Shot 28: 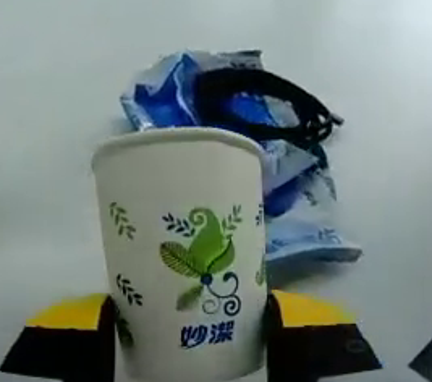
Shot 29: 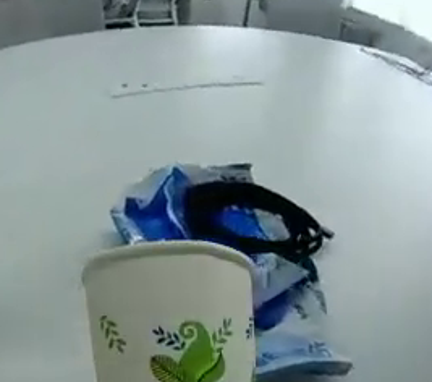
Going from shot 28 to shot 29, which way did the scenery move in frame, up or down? down
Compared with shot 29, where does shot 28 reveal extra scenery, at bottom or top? bottom
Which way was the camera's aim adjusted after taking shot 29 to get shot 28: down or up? down
